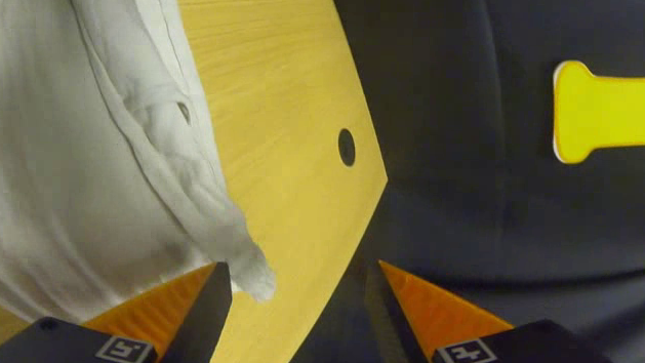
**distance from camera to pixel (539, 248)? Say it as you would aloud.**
Fifty-five centimetres

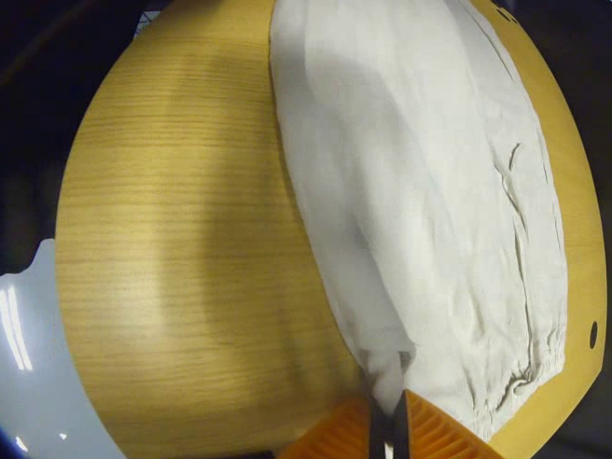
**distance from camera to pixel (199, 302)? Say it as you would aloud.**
Twelve centimetres

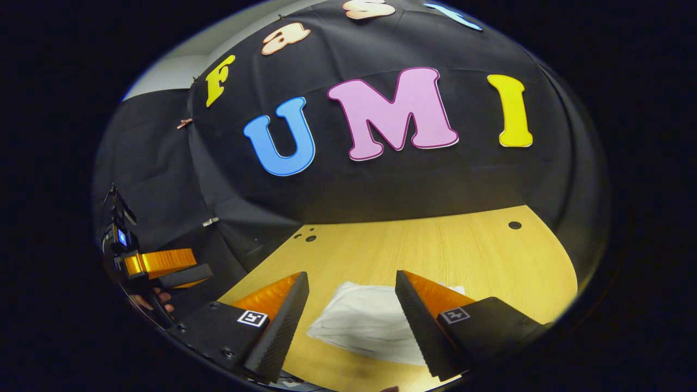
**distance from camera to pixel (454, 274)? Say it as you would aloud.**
Thirty-five centimetres

